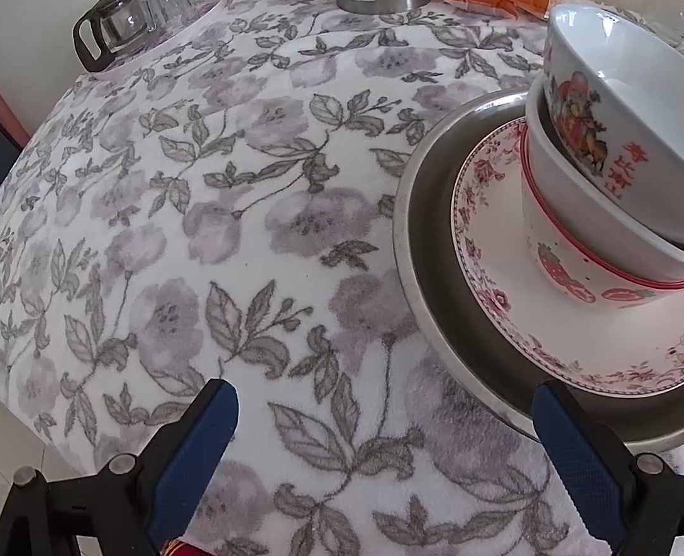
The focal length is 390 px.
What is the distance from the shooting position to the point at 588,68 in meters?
0.076

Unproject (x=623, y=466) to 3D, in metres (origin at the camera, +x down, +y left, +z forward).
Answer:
(0.042, -0.060, 0.060)

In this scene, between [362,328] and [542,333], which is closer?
[542,333]

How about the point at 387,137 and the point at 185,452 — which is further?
the point at 387,137

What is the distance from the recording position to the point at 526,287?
0.186 meters

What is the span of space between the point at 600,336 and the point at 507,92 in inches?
6.48

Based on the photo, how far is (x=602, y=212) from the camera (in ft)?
0.334

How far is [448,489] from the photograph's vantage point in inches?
7.08

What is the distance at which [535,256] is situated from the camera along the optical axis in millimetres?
174

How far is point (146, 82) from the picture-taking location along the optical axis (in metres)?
0.422

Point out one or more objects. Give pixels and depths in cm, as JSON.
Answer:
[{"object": "pale blue bowl", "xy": [673, 121], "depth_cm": 11.2}, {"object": "rose-patterned plate", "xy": [517, 298], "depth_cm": 18.3}, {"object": "steel plate", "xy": [428, 235], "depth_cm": 18.5}, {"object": "white bowl", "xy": [579, 196], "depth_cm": 10.7}, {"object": "tray", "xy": [189, 20], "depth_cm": 45.5}, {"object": "strawberry bowl", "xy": [566, 273], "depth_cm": 14.9}]

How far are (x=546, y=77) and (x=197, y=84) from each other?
399 mm

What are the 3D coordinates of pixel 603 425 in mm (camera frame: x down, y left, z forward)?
(37, -64, 74)

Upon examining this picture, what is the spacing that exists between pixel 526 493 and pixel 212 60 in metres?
0.525

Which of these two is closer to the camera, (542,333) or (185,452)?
(185,452)

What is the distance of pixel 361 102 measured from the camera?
12.41 inches

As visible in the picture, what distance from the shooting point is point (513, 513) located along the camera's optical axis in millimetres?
165

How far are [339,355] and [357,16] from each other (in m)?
0.402
